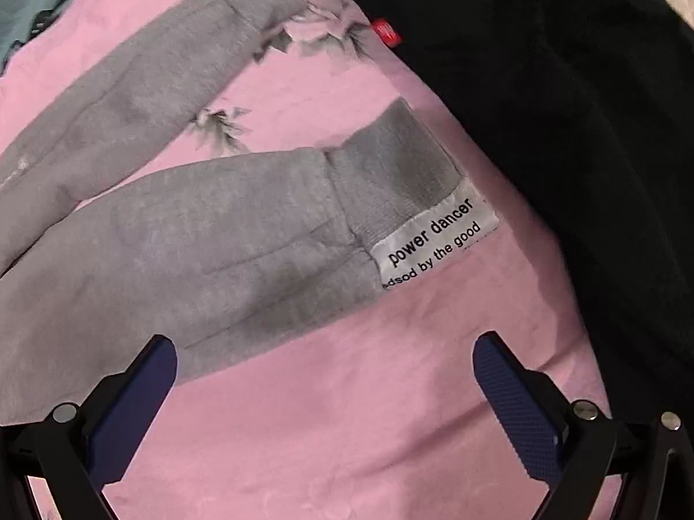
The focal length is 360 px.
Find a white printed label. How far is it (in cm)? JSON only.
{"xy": [439, 232], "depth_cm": 18.4}
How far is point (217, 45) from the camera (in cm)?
25.1
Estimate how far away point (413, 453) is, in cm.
15.4
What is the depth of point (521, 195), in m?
0.19
